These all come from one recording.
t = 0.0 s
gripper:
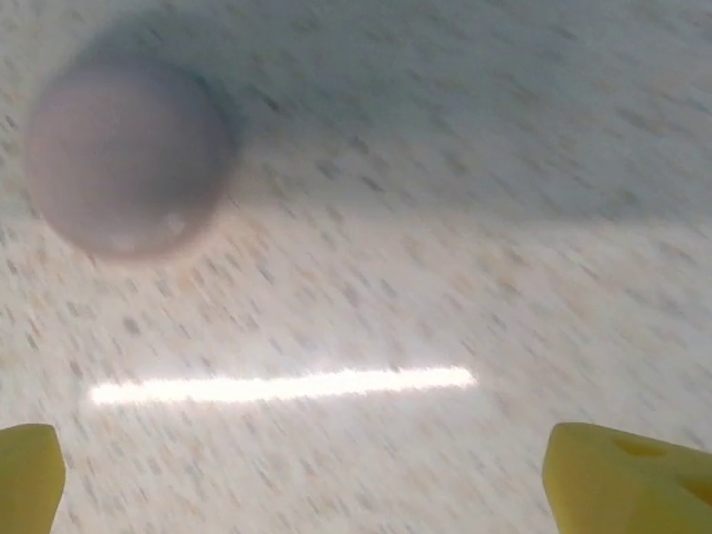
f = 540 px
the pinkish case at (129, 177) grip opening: 0.05 meters.
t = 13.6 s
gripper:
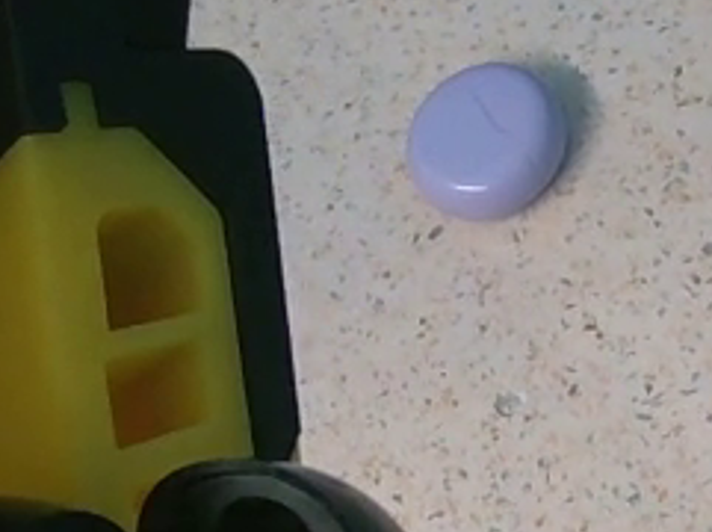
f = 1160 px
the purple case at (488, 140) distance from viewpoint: 0.34 meters.
